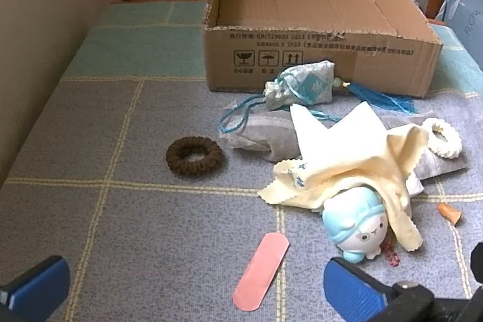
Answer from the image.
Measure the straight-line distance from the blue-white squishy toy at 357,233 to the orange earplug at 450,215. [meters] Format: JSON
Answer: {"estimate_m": 0.110}
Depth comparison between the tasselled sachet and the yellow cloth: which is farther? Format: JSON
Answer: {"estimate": "tasselled sachet"}
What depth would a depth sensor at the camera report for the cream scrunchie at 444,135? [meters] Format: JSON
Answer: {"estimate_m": 0.323}
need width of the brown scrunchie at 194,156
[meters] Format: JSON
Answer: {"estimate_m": 0.049}
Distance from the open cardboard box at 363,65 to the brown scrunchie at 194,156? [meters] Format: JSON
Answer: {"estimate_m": 0.197}
